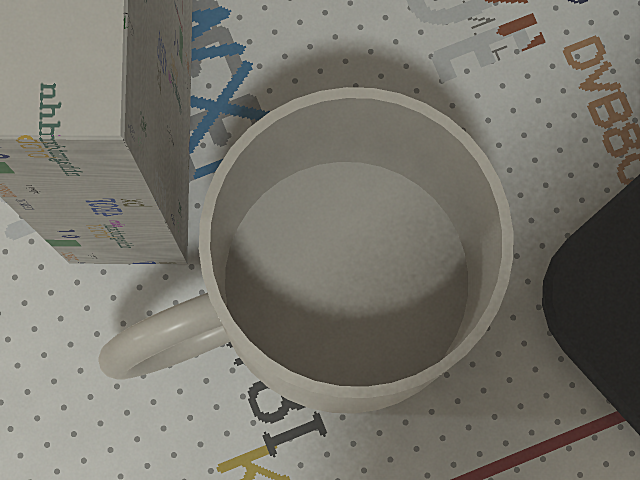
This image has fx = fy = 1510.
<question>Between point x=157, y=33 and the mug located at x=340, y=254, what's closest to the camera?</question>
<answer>Point x=157, y=33.</answer>
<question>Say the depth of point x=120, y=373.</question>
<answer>16.7 inches.</answer>
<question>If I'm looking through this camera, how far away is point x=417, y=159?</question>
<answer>18.0 inches.</answer>
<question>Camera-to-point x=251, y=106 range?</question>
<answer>19.5 inches.</answer>
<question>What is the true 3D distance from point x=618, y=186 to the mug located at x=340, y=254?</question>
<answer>3.7 inches.</answer>
